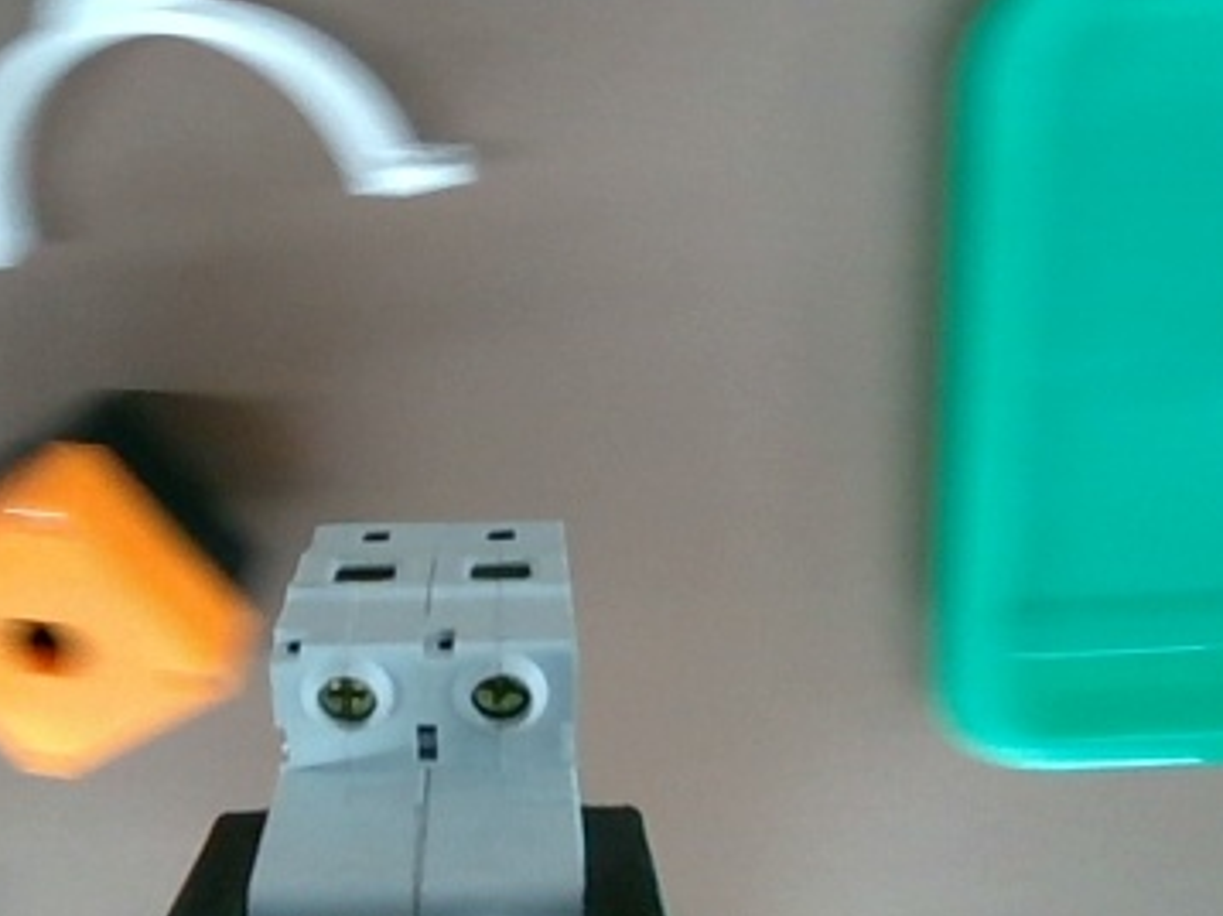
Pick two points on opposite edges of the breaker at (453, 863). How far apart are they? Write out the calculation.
True size ≈ 3.5 cm
Opposite edges: (254, 872), (582, 858)
Size in pixels = √((582 - 254)² + (872 - 858)²) = 328 px
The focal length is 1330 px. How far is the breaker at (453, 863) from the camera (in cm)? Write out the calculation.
Depth = focal length · true size / size in pixels = 1330 · 3.5 / 328 = 14.2 cm
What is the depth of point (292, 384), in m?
0.404
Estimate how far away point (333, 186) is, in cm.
37.2
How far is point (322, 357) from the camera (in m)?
0.399
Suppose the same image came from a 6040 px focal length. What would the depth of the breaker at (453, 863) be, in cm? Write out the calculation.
Depth = focal length · true size / size in pixels = 6040 · 3.5 / 328 = 64.5 cm
